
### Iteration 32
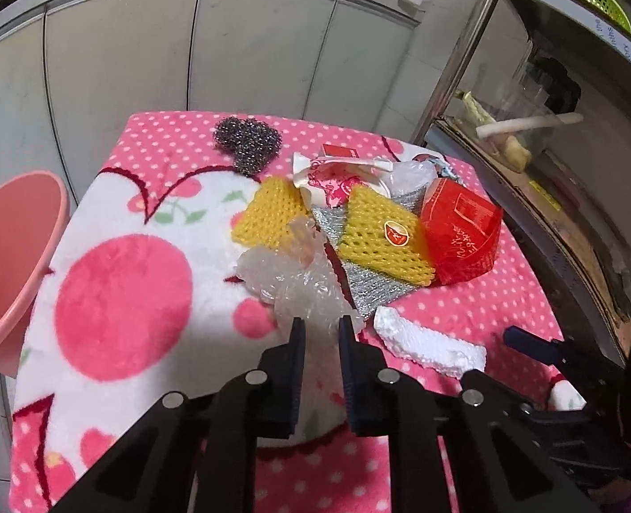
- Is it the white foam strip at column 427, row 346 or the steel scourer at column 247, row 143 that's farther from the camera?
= steel scourer
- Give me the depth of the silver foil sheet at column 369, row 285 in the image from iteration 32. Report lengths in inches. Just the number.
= 7.2
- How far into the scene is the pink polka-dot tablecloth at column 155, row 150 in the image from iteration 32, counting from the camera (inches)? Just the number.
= 9.4

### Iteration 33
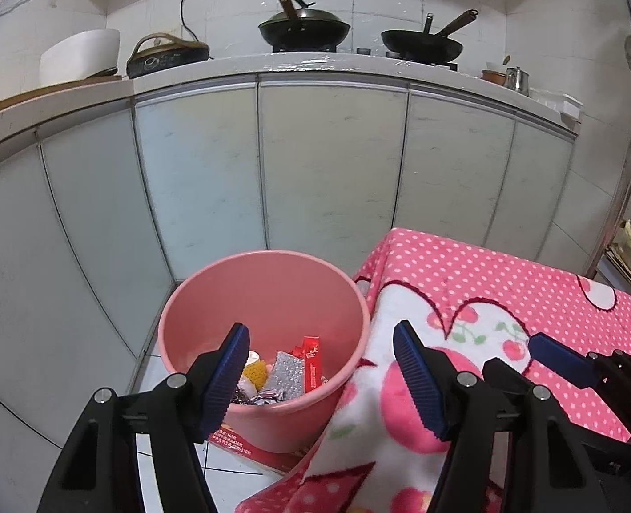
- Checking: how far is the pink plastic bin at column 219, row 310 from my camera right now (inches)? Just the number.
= 14.0
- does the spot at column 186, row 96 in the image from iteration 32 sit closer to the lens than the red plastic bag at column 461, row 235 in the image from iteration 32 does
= No
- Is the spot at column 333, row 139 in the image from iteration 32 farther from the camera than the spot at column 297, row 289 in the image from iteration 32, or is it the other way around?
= spot at column 333, row 139 in the image from iteration 32
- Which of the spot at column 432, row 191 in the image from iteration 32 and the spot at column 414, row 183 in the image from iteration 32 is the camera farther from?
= spot at column 414, row 183 in the image from iteration 32
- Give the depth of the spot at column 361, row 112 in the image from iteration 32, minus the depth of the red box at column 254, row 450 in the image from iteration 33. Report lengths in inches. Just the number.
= 25.0
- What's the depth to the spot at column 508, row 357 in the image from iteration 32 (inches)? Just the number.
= 7.5
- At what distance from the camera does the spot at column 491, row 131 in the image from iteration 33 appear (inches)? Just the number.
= 25.7
